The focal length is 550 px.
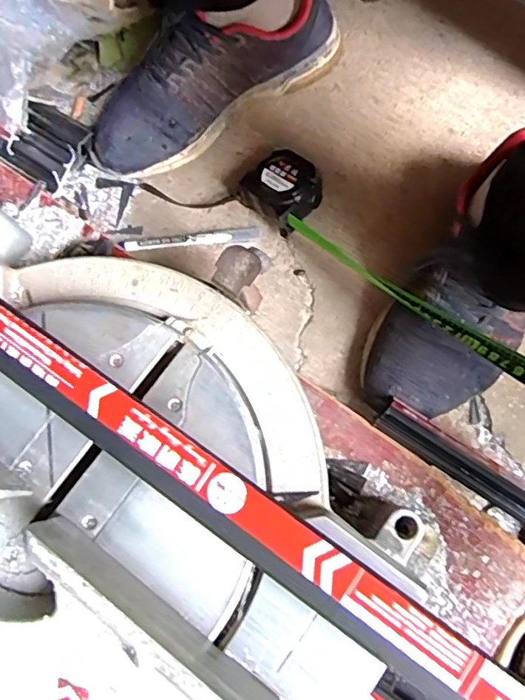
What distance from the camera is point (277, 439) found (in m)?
0.405

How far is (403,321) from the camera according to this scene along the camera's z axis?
46.6 centimetres

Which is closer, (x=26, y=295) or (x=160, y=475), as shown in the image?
(x=160, y=475)

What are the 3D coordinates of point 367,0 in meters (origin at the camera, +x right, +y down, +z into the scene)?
(0.119, -0.394, 0.622)

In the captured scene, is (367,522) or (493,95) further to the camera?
(493,95)

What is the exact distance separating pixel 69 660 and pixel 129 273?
10.83 inches

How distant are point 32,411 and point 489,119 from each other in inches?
20.29

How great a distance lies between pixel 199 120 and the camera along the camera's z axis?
0.544m

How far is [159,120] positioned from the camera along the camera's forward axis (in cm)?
53.0

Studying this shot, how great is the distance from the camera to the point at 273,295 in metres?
0.530

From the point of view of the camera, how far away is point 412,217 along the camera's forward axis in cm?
54.2

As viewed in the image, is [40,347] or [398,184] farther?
[398,184]

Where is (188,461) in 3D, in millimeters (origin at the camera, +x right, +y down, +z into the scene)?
(-45, 67, 333)

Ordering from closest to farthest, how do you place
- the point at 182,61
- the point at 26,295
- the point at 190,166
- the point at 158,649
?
the point at 158,649, the point at 26,295, the point at 182,61, the point at 190,166

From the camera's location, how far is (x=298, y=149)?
0.567 meters

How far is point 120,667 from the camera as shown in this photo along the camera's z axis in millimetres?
349

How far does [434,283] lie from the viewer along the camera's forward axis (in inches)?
17.63

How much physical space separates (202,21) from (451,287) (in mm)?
324

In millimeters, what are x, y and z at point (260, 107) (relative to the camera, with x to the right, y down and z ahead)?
(-2, -258, 586)

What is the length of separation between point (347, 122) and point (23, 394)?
0.416 meters

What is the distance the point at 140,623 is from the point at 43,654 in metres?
0.094

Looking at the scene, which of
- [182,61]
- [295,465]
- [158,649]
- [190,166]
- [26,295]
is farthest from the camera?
[190,166]

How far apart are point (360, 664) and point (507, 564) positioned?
0.491 feet
